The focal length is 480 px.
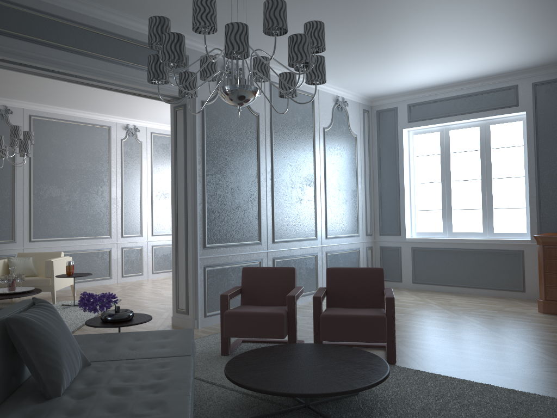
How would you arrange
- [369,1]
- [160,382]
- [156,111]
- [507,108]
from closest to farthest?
1. [160,382]
2. [369,1]
3. [507,108]
4. [156,111]

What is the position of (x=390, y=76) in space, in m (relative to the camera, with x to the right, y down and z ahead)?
(1.38, -1.53, 5.95)

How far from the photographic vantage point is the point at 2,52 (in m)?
3.36

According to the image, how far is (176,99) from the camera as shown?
182 inches

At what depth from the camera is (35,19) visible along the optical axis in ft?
11.6

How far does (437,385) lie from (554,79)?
14.2 ft

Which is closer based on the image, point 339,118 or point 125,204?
point 339,118

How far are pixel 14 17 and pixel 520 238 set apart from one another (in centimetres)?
579

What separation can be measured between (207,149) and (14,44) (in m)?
1.86

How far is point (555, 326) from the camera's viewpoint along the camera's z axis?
4.38 meters

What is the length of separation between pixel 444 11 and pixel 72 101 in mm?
5200

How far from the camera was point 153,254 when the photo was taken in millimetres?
8480

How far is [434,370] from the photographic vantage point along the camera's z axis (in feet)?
10.5

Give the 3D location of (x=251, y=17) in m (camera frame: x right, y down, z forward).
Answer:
(-0.24, -1.56, 4.13)

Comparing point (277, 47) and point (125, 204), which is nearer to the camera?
point (277, 47)

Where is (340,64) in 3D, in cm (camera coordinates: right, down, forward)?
(70, -154, 545)

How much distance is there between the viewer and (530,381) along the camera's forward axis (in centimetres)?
296

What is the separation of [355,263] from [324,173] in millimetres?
1392

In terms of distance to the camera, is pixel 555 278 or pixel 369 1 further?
pixel 555 278

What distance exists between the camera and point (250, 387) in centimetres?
227

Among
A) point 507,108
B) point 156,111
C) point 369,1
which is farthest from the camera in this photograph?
point 156,111

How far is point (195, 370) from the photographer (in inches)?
128

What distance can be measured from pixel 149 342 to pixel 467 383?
1897 mm
